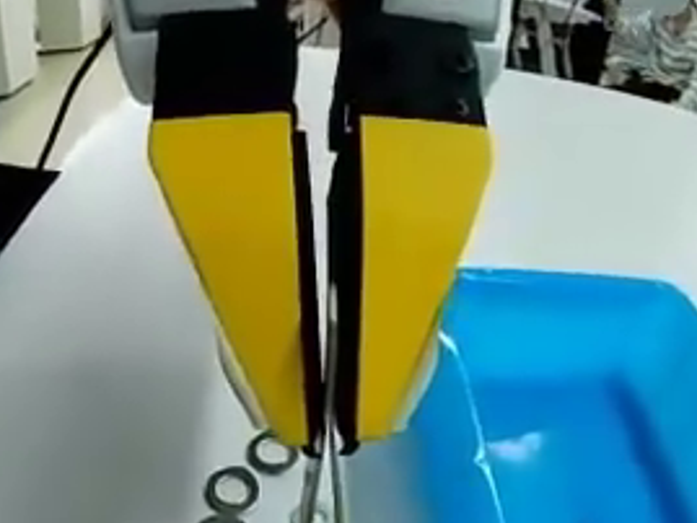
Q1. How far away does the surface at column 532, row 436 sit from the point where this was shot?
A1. 199 millimetres

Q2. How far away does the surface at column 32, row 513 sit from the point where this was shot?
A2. 149 millimetres

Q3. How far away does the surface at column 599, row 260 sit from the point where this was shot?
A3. 318 millimetres

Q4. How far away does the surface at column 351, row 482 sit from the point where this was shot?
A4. 178 millimetres

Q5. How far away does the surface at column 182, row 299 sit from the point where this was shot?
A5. 250 millimetres

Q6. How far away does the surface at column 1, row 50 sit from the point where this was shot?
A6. 2574 millimetres

